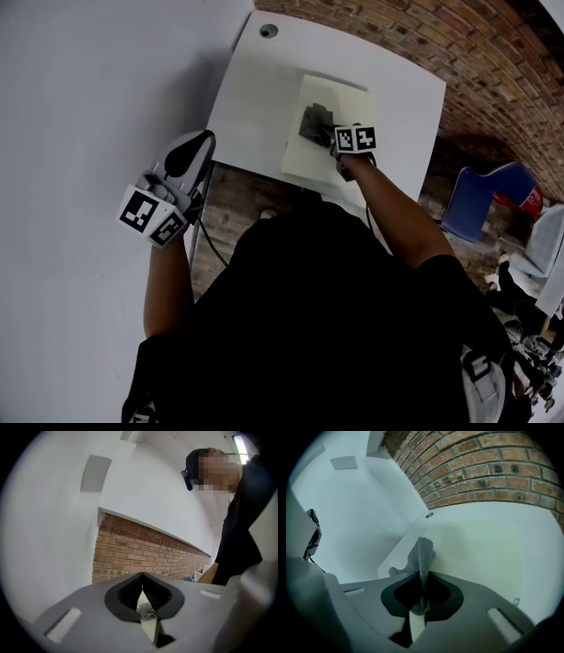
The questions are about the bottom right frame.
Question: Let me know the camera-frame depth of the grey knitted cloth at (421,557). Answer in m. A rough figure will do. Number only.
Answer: 0.10

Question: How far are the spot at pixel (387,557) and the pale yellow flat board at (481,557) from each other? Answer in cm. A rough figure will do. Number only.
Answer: 47

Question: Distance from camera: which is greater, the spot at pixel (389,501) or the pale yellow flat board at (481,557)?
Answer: spot at pixel (389,501)

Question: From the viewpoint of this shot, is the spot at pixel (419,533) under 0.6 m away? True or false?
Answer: true

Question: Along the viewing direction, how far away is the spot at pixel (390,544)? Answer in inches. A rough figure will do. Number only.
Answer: 17

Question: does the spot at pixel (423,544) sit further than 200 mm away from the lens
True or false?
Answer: false

